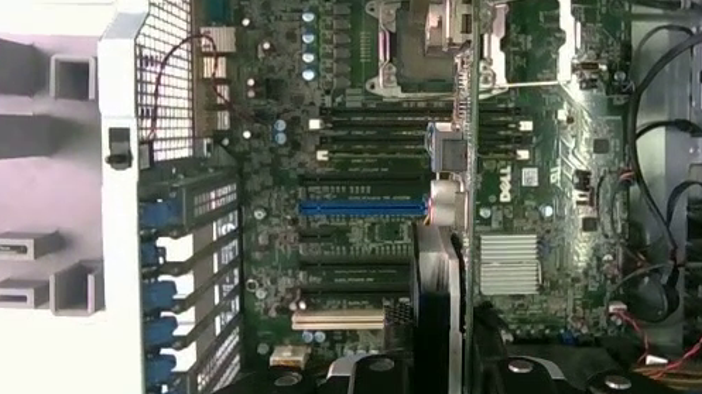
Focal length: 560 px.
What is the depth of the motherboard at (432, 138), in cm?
40.7
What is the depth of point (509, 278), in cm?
40.7
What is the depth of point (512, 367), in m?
0.11
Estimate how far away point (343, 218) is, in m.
0.41
